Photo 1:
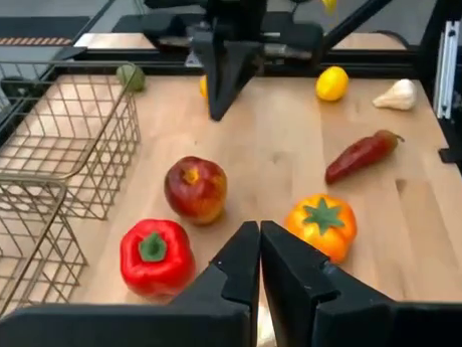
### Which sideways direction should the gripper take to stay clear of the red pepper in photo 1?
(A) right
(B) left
(A) right

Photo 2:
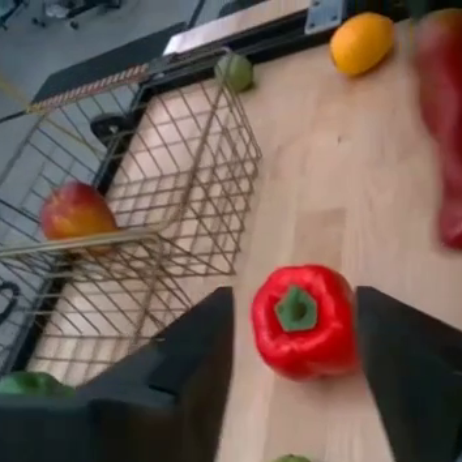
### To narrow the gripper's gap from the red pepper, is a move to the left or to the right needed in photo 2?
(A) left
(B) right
(B) right

